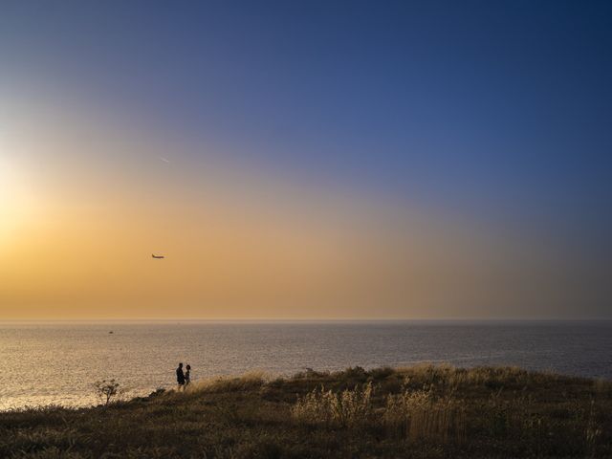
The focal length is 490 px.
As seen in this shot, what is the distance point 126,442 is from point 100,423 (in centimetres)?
313

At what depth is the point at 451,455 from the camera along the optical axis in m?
9.67

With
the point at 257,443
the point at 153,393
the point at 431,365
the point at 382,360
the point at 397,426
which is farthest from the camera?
the point at 382,360

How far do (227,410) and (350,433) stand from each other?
5.32 meters

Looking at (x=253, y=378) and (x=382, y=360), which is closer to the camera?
(x=253, y=378)

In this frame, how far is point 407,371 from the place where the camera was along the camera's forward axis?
32.6 m

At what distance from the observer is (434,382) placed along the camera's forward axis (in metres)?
27.1

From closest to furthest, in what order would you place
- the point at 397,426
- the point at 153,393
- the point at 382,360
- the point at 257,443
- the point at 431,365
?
1. the point at 257,443
2. the point at 397,426
3. the point at 153,393
4. the point at 431,365
5. the point at 382,360

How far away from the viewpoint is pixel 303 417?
1349cm

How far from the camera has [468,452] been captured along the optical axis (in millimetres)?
9992

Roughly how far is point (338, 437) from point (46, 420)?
889 cm

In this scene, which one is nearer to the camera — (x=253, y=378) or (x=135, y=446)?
(x=135, y=446)

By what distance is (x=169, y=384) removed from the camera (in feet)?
155

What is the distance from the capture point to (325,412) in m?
13.9

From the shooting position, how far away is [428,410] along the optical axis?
12.6m

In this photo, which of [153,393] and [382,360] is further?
[382,360]

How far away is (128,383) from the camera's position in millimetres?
49688

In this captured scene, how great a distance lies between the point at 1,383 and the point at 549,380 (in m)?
51.0

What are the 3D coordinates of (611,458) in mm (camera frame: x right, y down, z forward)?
(5869, 4400, 9492)

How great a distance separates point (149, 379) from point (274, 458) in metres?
48.2

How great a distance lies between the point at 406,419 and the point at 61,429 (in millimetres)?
8568

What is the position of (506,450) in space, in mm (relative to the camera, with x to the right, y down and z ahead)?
(4137, 4571, 10203)

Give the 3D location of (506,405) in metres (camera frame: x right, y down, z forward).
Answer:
(6.41, 5.65, 15.81)
